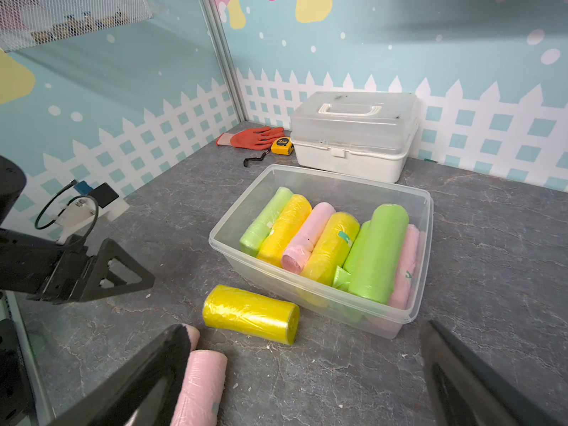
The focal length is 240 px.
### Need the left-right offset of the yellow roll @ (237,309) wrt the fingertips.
left by 90mm

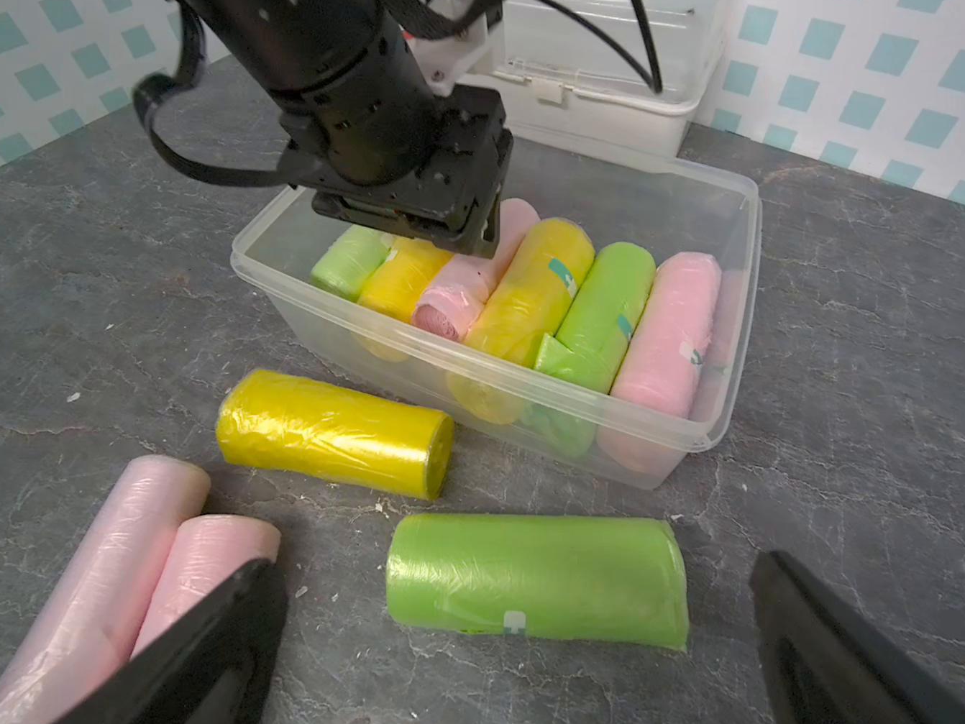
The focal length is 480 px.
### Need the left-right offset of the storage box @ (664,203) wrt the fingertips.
right by 112mm

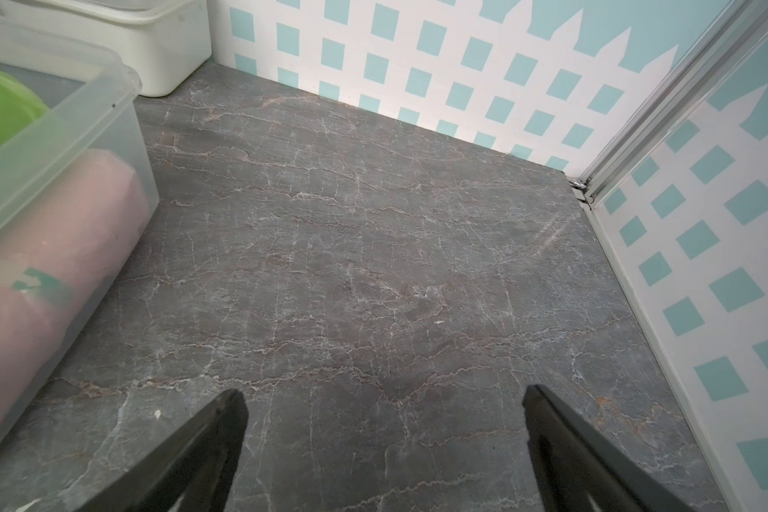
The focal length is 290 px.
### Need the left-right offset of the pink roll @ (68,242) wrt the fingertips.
left by 160mm

